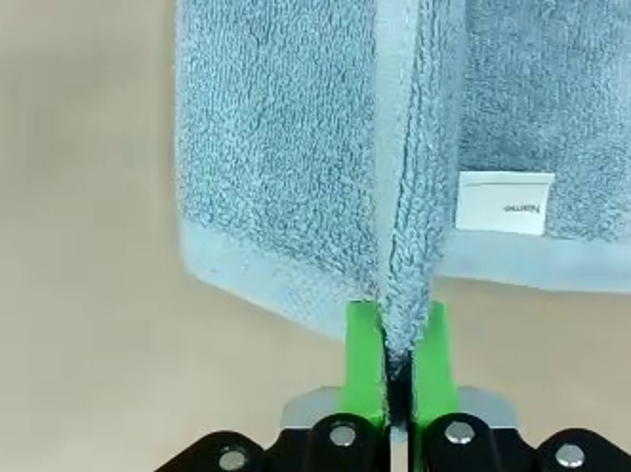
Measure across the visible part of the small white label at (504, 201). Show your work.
Actual size ≈ 2.1 cm
Opposite edges: (502, 230), (507, 171)
Size in pixels = sqrt((507 - 502)^2 + (230 - 171)^2) = 59 px
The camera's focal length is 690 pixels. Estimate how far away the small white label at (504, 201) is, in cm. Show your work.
Distance = focal length * actual size / size in pixels = 690 * 2.1 / 59 = 24.6 cm
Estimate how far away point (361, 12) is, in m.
0.206
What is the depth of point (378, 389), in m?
0.119
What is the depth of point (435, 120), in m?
0.143
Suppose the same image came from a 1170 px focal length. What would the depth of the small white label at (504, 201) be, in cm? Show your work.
Distance = focal length * actual size / size in pixels = 1170 * 2.1 / 59 = 41.6 cm
